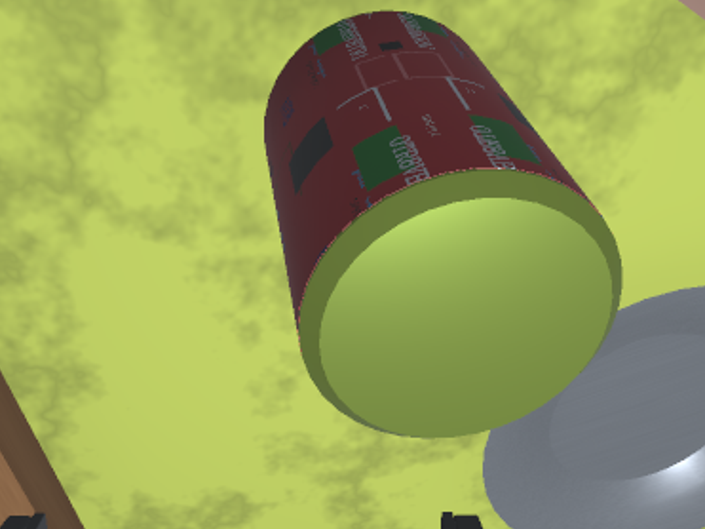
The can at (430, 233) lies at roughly 7 in from the camera.
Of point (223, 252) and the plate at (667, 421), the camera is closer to point (223, 252).
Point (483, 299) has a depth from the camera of 7 in.
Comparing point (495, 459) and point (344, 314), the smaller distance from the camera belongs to point (344, 314).
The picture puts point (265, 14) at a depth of 10 in.
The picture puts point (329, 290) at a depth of 7 in.
